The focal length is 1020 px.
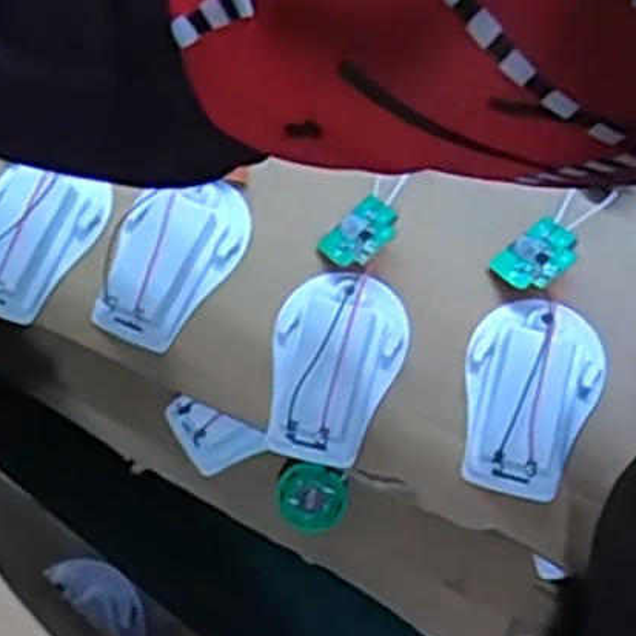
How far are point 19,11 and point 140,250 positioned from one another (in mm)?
174

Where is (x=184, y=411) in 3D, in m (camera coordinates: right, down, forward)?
(-0.055, 0.039, 0.420)

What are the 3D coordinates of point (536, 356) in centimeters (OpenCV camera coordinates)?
(8.4, 1.5, 39.1)

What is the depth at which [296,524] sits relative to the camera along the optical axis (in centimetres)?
40.7

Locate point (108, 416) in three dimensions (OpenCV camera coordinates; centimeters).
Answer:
(-8.9, 4.2, 43.3)

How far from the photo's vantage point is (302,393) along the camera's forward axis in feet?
1.304

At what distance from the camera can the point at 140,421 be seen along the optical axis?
1.405 feet

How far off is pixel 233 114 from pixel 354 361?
0.509 ft

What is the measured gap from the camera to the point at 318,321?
412 mm

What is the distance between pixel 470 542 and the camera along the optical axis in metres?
0.398

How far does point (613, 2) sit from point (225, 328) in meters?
0.253

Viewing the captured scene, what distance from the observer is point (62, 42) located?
258mm

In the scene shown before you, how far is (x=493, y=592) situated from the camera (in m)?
0.396

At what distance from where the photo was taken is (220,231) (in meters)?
0.433

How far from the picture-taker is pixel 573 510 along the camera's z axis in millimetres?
383

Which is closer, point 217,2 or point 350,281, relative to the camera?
point 217,2

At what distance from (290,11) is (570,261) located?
20.0cm

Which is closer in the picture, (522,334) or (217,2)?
(217,2)

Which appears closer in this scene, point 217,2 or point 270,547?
point 217,2

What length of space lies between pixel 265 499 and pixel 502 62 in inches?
9.31

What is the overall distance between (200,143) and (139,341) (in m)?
0.149

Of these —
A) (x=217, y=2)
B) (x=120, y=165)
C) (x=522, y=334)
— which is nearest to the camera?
(x=217, y=2)

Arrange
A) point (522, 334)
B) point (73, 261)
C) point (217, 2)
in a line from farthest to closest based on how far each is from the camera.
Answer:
point (73, 261) > point (522, 334) > point (217, 2)
